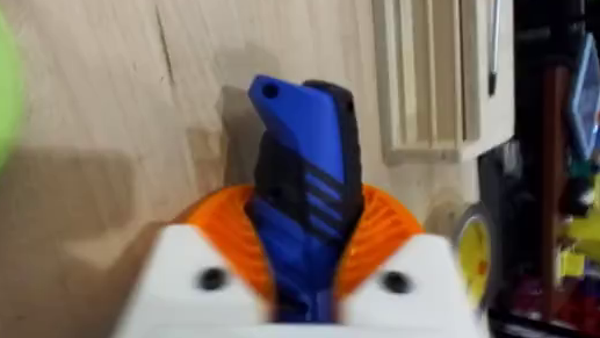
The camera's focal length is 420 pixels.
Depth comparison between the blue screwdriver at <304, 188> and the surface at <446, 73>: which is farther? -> surface at <446, 73>
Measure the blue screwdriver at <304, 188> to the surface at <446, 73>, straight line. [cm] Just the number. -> 16.2
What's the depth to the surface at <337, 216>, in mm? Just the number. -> 170
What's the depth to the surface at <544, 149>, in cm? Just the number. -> 109.4
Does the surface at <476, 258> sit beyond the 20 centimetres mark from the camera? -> yes
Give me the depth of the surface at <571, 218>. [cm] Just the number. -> 120.7
